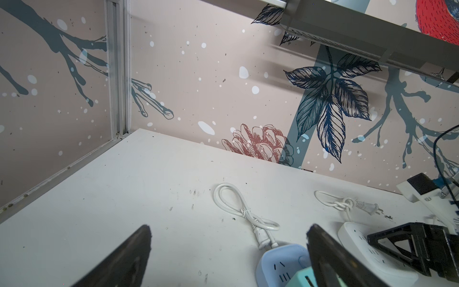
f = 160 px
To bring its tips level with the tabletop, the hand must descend 171mm.
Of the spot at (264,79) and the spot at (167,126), the spot at (264,79) is higher.
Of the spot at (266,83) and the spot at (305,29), the spot at (266,83) is lower.
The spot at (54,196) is 0mm above the tabletop.
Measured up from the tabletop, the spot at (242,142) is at 28mm.
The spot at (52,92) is 118mm above the tabletop.
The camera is 255mm above the tabletop.
